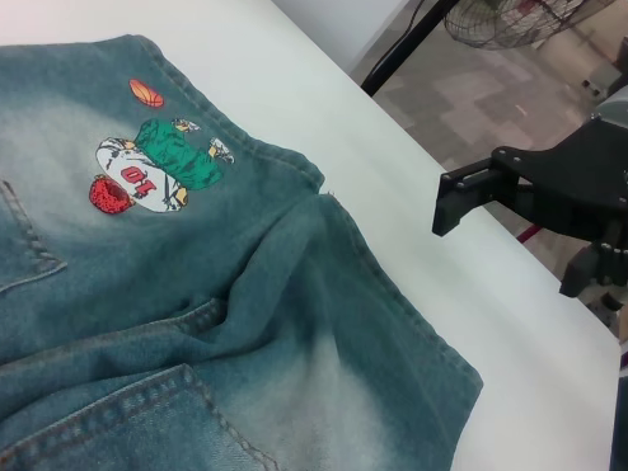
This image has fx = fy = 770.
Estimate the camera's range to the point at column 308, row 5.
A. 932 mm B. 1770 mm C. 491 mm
A
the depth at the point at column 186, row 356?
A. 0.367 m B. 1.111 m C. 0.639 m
A
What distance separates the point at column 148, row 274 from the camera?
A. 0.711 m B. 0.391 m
B
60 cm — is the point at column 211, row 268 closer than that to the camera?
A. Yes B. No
A
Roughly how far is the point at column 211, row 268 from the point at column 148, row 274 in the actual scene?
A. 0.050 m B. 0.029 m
A
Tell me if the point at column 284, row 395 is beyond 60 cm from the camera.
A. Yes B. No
B
